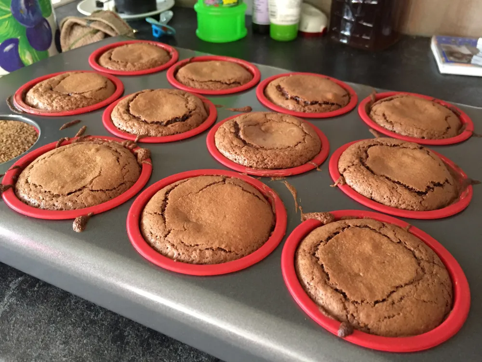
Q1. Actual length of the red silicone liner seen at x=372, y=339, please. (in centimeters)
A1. ~7.3 cm.

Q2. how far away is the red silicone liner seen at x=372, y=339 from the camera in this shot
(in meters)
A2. ~0.202 m.

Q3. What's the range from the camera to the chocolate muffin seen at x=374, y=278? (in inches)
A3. ~8.7 in.

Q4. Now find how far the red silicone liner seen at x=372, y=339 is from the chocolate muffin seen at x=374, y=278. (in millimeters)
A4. ~26 mm.

